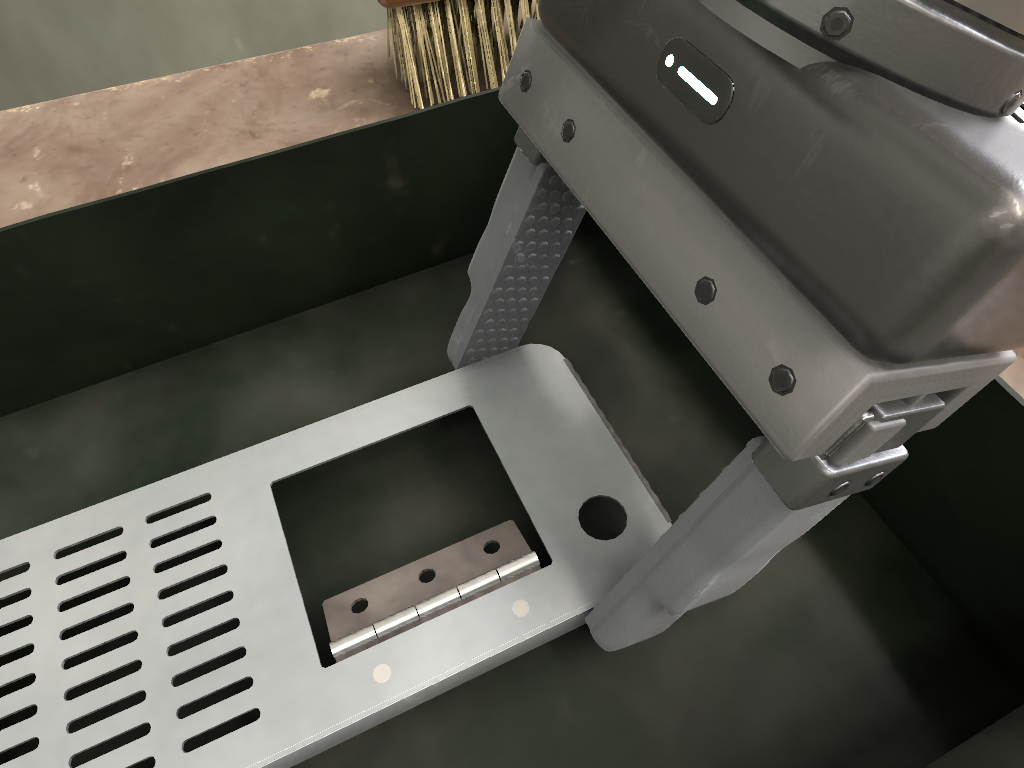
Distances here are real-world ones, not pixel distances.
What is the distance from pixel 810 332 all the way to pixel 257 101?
0.331 m

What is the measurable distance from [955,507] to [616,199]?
0.126 meters

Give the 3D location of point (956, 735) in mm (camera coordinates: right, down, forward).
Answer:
(113, 89, 174)

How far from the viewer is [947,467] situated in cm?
17.7

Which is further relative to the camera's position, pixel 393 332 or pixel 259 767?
pixel 393 332

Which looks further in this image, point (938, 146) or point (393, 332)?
point (393, 332)

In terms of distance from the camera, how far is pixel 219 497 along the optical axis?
194 millimetres

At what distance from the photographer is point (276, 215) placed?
226 mm

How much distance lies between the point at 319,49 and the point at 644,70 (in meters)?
0.311

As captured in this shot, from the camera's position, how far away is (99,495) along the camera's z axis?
220mm

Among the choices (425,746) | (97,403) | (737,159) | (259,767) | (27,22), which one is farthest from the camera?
(27,22)

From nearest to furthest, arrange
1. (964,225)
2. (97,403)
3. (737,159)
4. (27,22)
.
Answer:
1. (964,225)
2. (737,159)
3. (97,403)
4. (27,22)

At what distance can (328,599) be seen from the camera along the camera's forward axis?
18.4 centimetres

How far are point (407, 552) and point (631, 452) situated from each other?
7.8cm

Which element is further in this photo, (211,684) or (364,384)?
(364,384)

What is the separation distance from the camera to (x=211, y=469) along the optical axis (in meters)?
0.200

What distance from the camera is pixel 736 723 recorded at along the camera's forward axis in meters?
0.177

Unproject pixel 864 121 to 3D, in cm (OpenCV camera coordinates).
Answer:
(4.7, -3.5, 9.2)

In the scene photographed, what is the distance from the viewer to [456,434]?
0.230 meters

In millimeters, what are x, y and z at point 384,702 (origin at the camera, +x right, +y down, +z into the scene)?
(-30, 75, 162)

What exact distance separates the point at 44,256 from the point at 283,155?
7.6 centimetres

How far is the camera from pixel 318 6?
1155 mm

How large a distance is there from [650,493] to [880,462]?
79 mm
